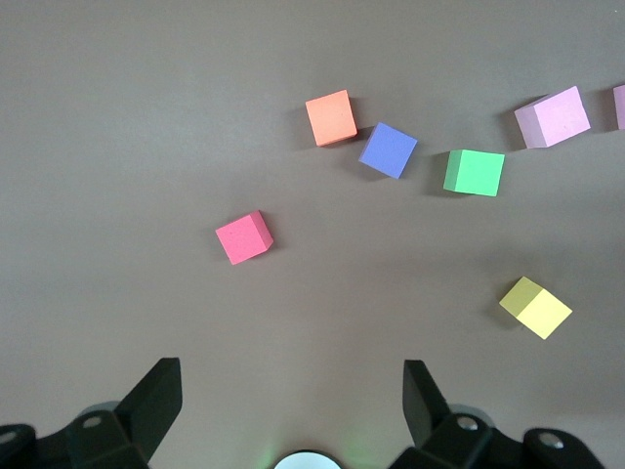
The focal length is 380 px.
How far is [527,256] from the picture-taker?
0.62 metres

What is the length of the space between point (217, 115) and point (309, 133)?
0.15 m

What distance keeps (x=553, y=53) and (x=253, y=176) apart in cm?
49.2

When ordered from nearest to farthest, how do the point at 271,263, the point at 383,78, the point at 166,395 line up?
the point at 166,395, the point at 383,78, the point at 271,263

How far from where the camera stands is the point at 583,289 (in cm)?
62.9

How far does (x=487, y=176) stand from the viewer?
53.9 centimetres

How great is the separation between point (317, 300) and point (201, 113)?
361 mm

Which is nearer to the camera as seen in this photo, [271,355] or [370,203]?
[370,203]

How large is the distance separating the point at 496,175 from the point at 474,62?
17.9cm

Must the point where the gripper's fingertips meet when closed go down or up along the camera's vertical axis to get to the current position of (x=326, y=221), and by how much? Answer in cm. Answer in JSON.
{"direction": "up", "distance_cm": 9.1}

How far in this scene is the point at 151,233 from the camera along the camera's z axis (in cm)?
64.3

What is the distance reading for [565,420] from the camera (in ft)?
2.22

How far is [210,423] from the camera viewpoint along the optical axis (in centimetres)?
71.3

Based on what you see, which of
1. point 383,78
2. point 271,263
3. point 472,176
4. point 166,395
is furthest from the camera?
point 271,263

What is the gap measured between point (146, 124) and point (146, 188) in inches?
4.03

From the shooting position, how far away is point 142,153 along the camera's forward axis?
617 mm

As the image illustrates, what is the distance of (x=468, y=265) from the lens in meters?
0.63

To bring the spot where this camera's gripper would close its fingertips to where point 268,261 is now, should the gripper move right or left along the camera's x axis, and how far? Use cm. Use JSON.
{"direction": "left", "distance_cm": 7.0}

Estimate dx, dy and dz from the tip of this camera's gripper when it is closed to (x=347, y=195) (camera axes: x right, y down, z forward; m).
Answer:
(0.062, -0.132, 0.451)

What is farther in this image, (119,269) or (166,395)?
(119,269)

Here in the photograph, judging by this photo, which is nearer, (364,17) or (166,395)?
(166,395)

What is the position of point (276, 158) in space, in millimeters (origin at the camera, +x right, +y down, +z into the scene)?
(-62, -128, 609)

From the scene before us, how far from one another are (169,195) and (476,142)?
19.79 inches

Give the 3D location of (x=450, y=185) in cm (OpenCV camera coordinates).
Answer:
(20.2, -8.0, 56.4)

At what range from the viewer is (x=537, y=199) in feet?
1.98

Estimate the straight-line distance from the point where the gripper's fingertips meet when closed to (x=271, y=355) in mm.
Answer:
539

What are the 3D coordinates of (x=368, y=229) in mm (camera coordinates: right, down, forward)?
(87, -16, 625)
